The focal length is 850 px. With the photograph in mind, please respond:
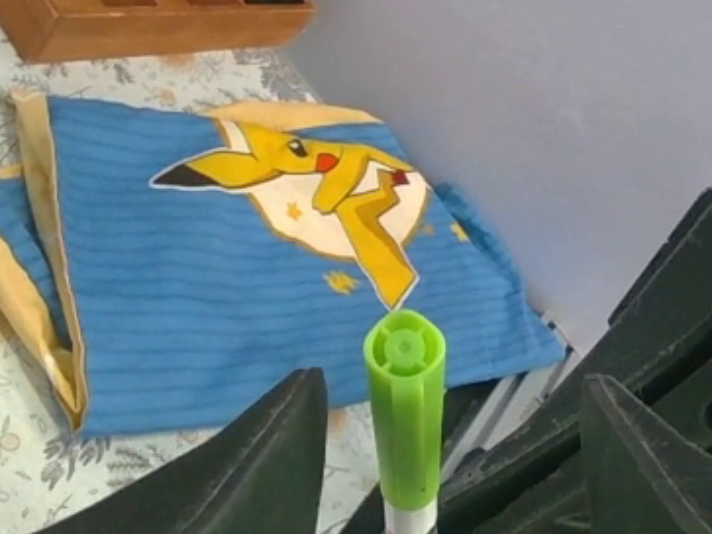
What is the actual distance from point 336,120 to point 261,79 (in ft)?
0.24

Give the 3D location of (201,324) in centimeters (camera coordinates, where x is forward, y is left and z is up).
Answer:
(53.0, 9.2, -3.6)

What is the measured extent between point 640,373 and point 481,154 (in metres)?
0.61

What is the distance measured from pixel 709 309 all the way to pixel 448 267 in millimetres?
553

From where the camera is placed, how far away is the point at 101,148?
0.55 m

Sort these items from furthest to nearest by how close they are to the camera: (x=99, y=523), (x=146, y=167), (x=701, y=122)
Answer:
(x=701, y=122), (x=146, y=167), (x=99, y=523)

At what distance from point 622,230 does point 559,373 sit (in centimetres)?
14.9

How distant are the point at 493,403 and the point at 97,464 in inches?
13.54

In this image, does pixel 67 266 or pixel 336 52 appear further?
pixel 336 52

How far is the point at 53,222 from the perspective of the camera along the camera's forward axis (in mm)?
502

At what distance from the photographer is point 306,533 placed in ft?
0.41

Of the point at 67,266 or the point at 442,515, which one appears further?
the point at 67,266

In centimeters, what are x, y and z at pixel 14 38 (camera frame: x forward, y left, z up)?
(57.6, 21.6, 14.6)

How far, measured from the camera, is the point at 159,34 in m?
0.63

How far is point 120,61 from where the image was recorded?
2.075 ft

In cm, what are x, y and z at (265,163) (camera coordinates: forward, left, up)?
(63.5, 6.3, 7.5)

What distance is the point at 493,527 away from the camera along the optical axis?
176 millimetres

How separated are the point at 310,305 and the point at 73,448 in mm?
203

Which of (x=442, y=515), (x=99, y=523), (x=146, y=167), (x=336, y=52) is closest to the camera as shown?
(x=99, y=523)

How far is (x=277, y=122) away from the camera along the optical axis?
26.37 inches

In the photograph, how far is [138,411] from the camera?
0.47 m

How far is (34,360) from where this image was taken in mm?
476

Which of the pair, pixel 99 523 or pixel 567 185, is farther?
pixel 567 185
